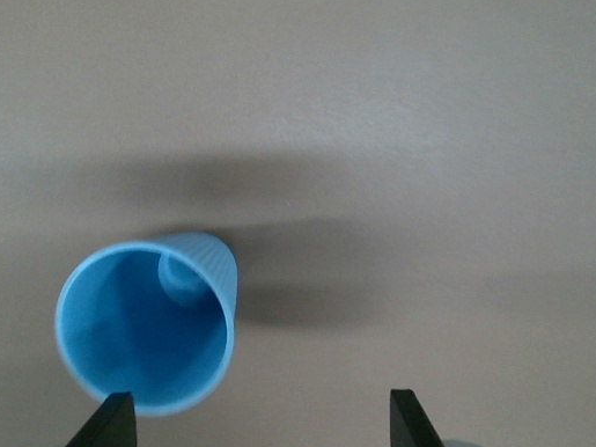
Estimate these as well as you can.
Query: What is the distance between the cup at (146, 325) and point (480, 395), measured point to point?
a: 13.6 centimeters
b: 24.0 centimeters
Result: b
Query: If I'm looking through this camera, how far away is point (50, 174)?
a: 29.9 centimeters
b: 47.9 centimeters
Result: a
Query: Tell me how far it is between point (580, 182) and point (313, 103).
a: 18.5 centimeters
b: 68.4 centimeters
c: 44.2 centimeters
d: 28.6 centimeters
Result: a
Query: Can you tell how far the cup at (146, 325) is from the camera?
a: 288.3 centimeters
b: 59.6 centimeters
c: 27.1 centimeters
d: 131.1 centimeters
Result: c
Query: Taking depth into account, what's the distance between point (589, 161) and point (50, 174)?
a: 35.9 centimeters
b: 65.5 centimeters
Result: a
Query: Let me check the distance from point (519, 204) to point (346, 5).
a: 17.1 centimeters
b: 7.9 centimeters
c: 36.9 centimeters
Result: a
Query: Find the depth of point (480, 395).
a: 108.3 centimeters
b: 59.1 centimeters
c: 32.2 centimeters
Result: c
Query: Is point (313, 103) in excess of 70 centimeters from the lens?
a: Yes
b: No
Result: b
